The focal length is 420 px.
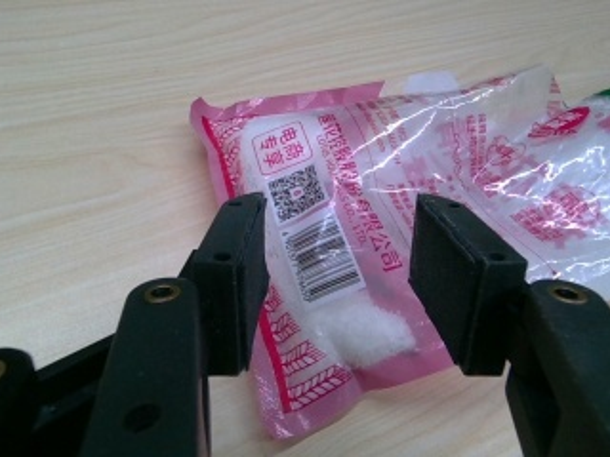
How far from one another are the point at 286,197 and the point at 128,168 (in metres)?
0.087

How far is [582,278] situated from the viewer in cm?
15.0

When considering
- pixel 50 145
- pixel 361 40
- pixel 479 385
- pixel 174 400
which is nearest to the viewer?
pixel 174 400

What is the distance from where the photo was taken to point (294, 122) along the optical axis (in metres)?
0.194

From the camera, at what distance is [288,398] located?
0.484 feet

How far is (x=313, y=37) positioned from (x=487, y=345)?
11.09 inches

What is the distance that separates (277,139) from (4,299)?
0.419 ft

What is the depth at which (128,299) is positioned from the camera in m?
0.074

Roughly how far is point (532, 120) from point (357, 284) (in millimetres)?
130

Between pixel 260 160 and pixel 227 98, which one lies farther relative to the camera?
pixel 227 98

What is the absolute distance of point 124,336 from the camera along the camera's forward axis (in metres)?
0.065

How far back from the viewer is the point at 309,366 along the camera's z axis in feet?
0.490

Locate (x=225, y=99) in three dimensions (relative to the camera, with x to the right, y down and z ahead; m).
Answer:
(-0.047, -0.077, 0.247)

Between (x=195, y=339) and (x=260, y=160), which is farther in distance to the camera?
(x=260, y=160)

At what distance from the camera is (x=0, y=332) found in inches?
6.07

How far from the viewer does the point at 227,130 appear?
206 millimetres

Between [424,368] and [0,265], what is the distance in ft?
0.561

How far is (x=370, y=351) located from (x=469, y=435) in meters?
0.053

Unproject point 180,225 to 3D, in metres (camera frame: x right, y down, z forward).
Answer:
(-0.057, -0.001, 0.192)

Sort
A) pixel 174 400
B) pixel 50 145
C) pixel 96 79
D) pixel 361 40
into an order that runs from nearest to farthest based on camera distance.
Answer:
pixel 174 400, pixel 50 145, pixel 96 79, pixel 361 40

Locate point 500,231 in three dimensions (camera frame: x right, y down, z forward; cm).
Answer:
(8.0, 0.1, 16.9)

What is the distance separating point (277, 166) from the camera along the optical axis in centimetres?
18.4
